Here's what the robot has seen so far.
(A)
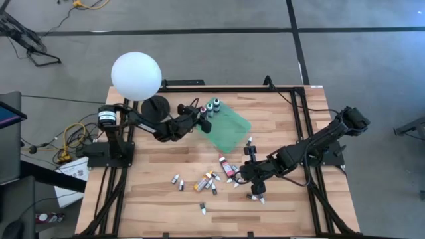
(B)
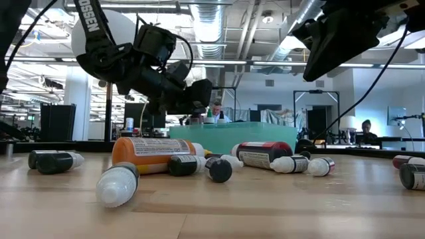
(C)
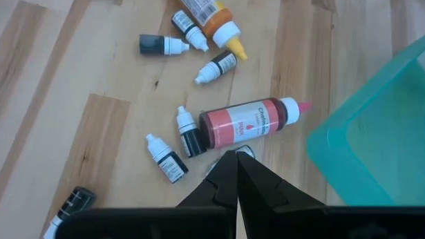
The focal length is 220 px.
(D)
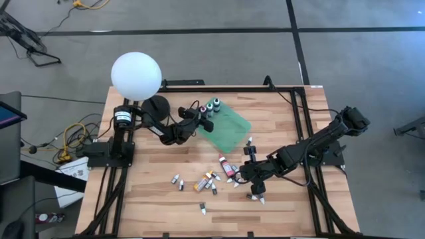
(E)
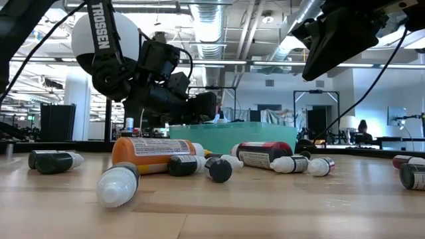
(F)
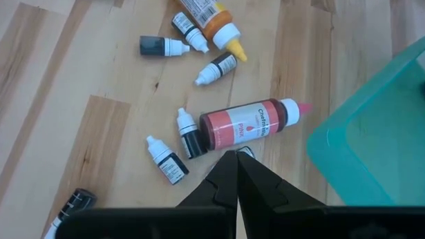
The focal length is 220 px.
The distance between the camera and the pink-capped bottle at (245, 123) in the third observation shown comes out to 20.1 cm.
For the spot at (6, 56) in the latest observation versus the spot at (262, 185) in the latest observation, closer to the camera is the spot at (262, 185) in the latest observation.
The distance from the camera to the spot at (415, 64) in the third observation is 31.4 cm.
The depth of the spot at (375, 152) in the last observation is 26.5 cm.
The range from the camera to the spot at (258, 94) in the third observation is 24.8 cm.
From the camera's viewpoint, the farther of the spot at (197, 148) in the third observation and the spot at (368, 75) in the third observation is the spot at (368, 75) in the third observation.
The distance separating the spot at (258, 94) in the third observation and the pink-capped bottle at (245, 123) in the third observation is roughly 6.0 cm.
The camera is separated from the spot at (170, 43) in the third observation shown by 22.2 cm.
